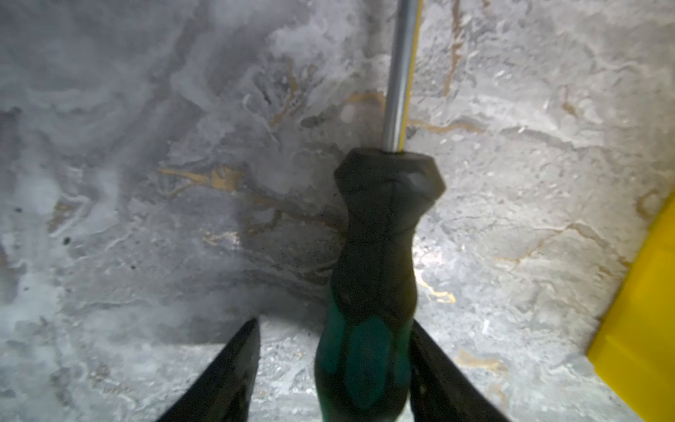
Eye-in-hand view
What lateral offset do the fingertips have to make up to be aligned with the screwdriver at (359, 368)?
0.8 cm right
